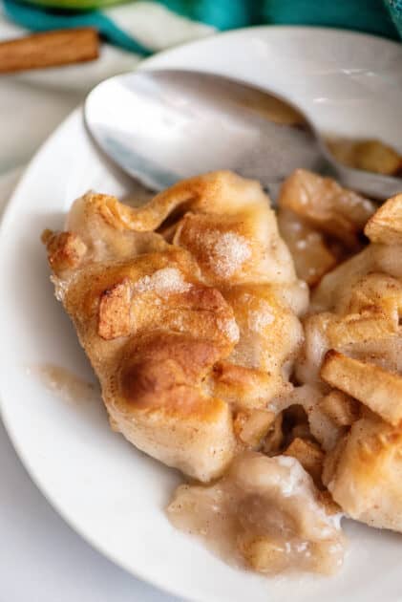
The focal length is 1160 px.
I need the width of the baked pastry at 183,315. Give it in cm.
~7.6 centimeters
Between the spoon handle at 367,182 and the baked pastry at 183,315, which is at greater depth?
The spoon handle
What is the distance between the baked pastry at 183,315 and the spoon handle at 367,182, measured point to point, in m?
~0.083 meters
